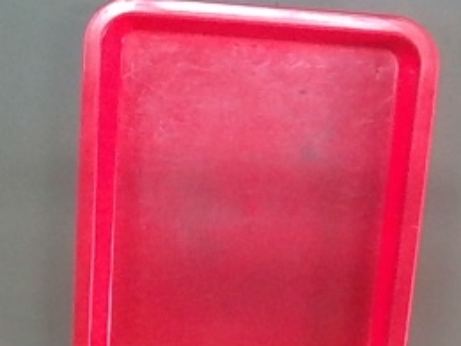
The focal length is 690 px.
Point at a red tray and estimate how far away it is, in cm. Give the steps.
Position in the image: (254, 139)
Edge pixels: (80, 202), (419, 227)
Apparent span = √((419 - 80)² + (227 - 202)²) = 340 px
Physical span ≈ 26.2 cm
Distance = focal length · physical span / apparent span = 690 · 26.2 / 340 = 53.2 cm
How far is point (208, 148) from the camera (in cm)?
54.8
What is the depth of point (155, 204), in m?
0.56
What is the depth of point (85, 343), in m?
0.55
